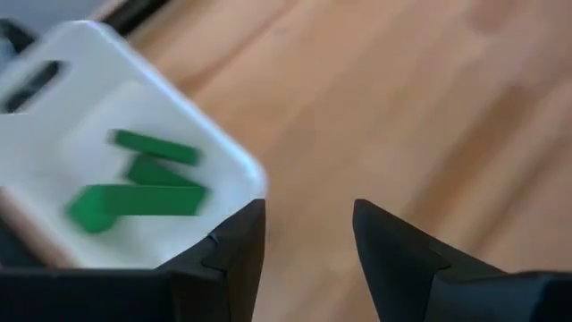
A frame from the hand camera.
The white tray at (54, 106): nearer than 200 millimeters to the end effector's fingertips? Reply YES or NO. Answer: NO
